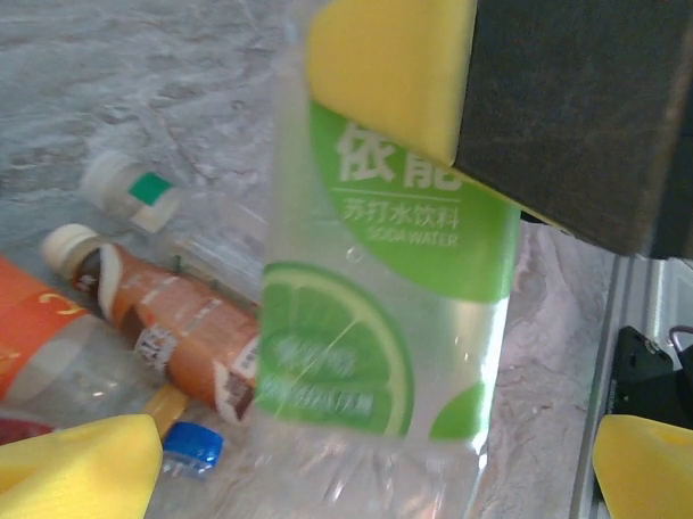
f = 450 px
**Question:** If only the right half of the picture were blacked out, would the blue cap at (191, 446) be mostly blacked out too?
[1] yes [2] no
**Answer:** 2

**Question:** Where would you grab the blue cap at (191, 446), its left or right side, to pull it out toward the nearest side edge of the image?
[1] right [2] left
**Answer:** 2

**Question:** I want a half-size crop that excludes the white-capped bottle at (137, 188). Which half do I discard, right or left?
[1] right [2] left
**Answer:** 2

